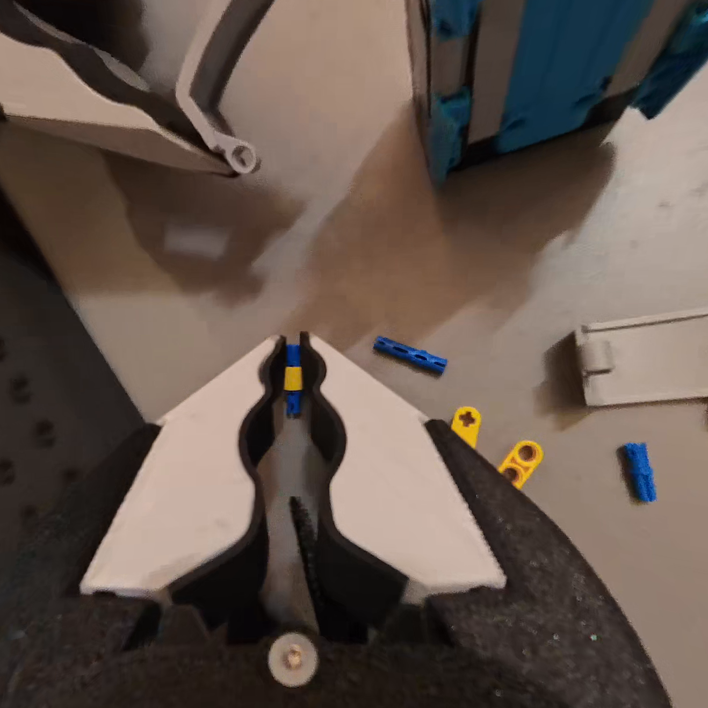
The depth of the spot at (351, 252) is 0.158 m.
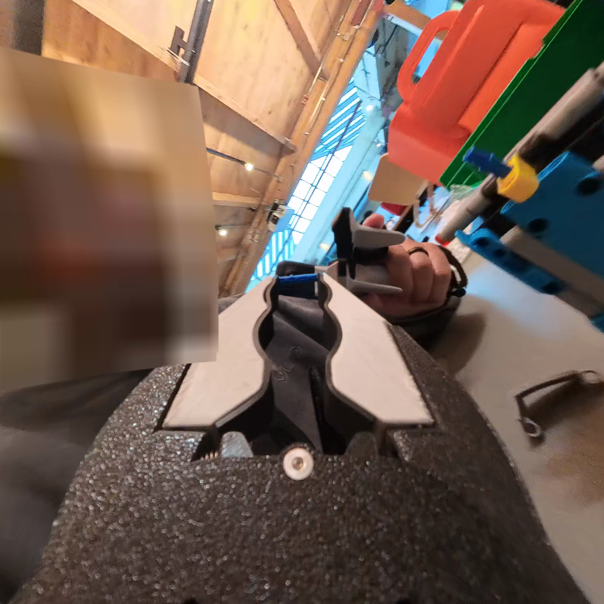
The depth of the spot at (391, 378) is 0.074 m.
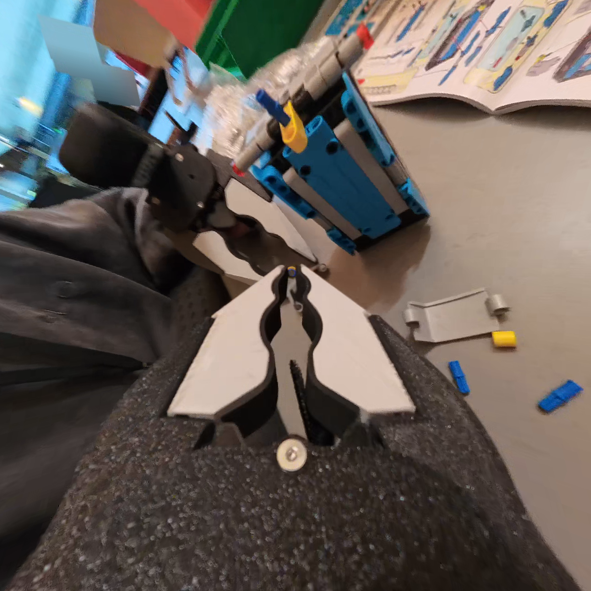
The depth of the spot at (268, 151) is 0.130 m.
